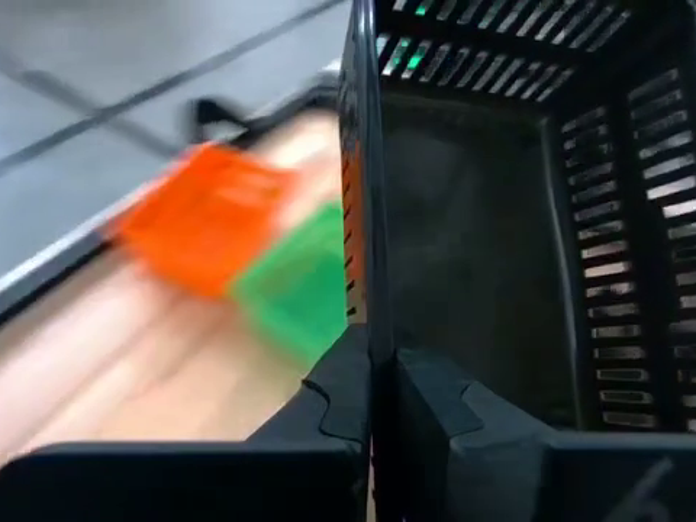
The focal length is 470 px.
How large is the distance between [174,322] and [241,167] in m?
0.180

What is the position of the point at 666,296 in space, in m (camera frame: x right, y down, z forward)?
(0.116, 0.013, 0.174)

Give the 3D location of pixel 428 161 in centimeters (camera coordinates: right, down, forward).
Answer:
(3.4, -4.3, 20.4)

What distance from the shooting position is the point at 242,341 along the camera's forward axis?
1.360 ft

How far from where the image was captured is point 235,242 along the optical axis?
0.487 meters

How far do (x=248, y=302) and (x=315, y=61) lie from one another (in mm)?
2457

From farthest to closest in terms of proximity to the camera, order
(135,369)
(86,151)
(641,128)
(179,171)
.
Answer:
(86,151), (179,171), (135,369), (641,128)

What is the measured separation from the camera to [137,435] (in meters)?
0.346

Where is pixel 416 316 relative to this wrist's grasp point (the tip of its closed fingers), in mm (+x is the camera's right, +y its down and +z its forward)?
(19, 2, 73)

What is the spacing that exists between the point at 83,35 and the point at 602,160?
290.8 cm

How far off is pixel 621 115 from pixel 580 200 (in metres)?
0.038

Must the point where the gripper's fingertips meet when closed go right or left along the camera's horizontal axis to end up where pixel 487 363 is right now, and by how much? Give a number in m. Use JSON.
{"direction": "right", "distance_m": 0.048}

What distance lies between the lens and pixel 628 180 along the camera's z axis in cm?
19.1

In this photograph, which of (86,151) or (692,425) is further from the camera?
(86,151)

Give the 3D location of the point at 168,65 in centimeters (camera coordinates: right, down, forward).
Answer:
(-90.5, -98.4, 233.6)

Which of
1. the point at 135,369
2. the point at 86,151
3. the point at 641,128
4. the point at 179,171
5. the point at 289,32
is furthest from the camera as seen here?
the point at 289,32

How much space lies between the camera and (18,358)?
0.370m

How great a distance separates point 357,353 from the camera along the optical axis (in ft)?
0.281

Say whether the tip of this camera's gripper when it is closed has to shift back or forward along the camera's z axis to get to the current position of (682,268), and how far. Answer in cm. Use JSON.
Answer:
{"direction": "forward", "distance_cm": 6.0}

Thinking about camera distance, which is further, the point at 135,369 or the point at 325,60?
the point at 325,60

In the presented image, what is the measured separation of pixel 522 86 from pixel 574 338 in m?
0.114

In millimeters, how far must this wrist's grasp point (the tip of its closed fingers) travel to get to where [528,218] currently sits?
128

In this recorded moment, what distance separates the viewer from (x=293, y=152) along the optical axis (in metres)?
0.608

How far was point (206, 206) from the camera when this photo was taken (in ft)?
1.671

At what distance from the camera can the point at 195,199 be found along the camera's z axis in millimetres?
498

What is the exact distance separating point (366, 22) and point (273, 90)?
2360 millimetres

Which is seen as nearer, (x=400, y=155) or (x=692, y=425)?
(x=692, y=425)
